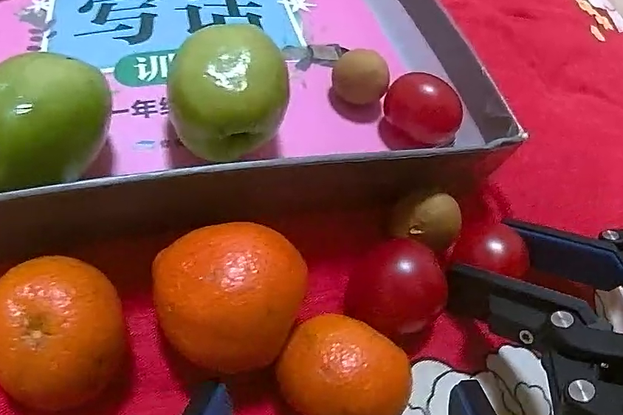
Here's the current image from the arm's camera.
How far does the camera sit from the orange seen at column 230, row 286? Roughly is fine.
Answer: about 0.11 m
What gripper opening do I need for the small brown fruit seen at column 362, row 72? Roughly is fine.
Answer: about 0.02 m
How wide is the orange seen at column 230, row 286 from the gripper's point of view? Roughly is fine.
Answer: about 0.04 m
